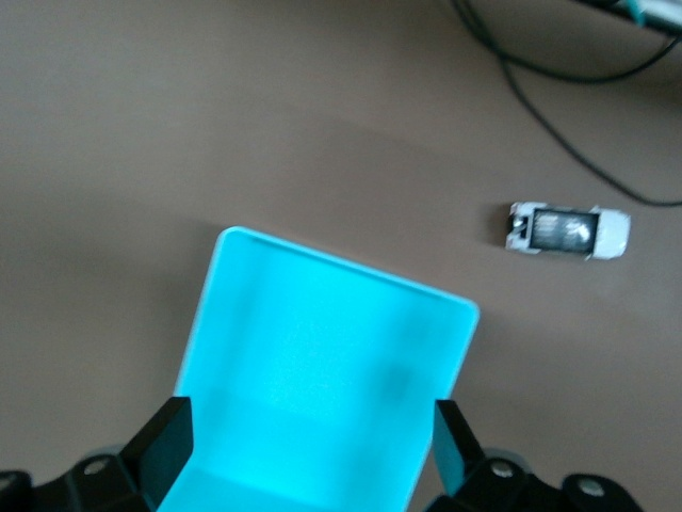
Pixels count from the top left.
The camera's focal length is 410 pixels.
> depth of the spot at pixel (426,491)
roughly 46.9 cm
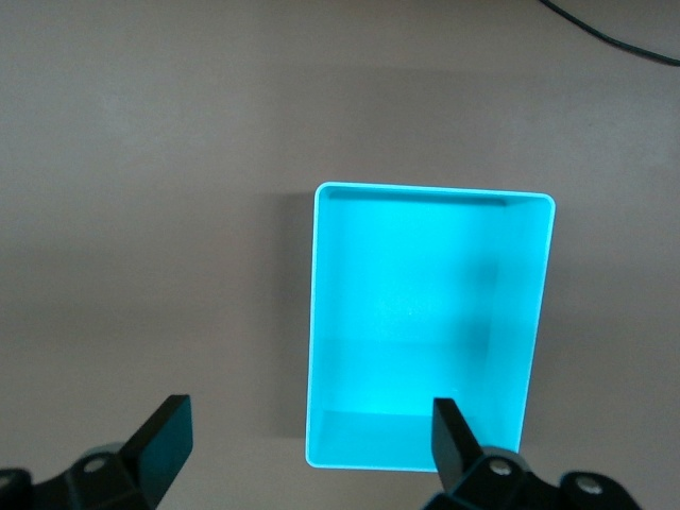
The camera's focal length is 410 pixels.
> depth of the spot at pixel (136,261)
roughly 50.7 cm
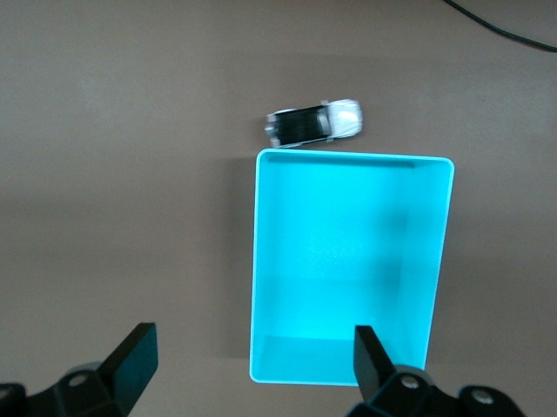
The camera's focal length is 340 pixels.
> depth of the spot at pixel (388,257)
roughly 51.8 cm
